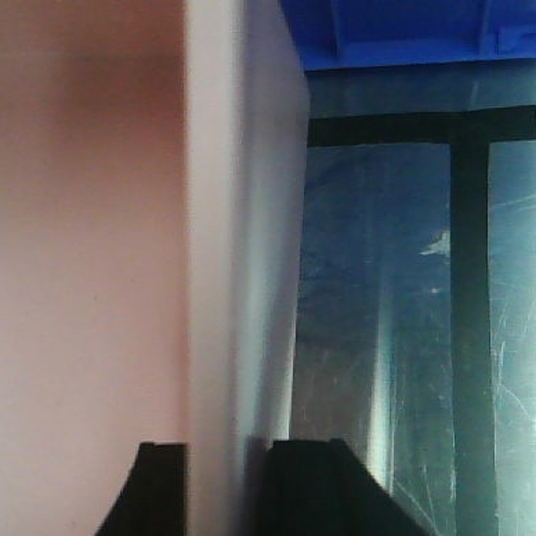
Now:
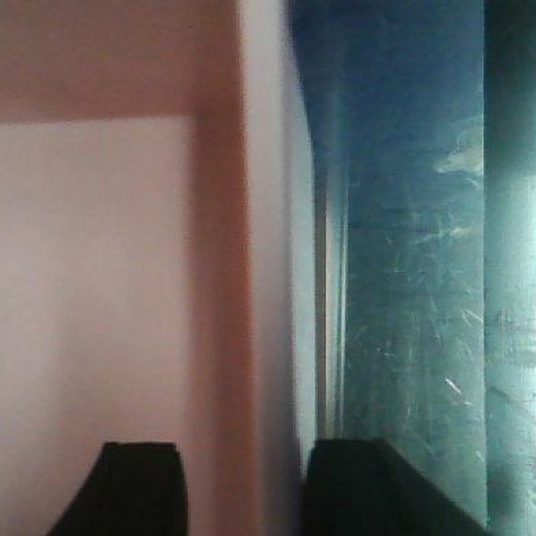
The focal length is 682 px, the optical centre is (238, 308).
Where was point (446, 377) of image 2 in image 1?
[427, 382]
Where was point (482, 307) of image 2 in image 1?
[450, 337]
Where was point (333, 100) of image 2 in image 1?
[355, 211]
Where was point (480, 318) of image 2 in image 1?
[448, 344]
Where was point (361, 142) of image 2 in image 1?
[372, 236]
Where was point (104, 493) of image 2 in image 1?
on the gripper
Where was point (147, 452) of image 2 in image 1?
on the gripper
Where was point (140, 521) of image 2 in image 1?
on the gripper
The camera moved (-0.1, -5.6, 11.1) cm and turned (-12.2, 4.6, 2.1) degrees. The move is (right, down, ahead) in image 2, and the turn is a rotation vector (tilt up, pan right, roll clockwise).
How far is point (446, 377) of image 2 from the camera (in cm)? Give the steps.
In image 1: (427, 382)
Lens distortion: small
Corrected for the turn = (427, 382) rotated by (12.2, -4.6, -2.1) degrees = (369, 230)
Disparity in y = 230 - 377 = -147 px
Pixels from centre = 230 - 308 = -78 px
Depth = (focal length * move down - pixels from centre * move ahead) / disparity = (682 * (-5.6) - (-78) * 11.1) / (-147) = (-3819.2 - (-865.8)) / (-147) = -2953.4 / (-147) = 20.1 cm
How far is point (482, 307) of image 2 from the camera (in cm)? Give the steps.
In image 1: (450, 337)
Lens distortion: small
Corrected for the turn = (450, 337) rotated by (12.2, -4.6, -2.1) degrees = (392, 185)
Disparity in y = 185 - 307 = -122 px
Pixels from centre = 185 - 308 = -123 px
Depth = (focal length * move down - pixels from centre * move ahead) / disparity = (682 * (-5.6) - (-123) * 11.1) / (-122) = (-3819.2 - (-1365.3)) / (-122) = -2453.9 / (-122) = 20.1 cm
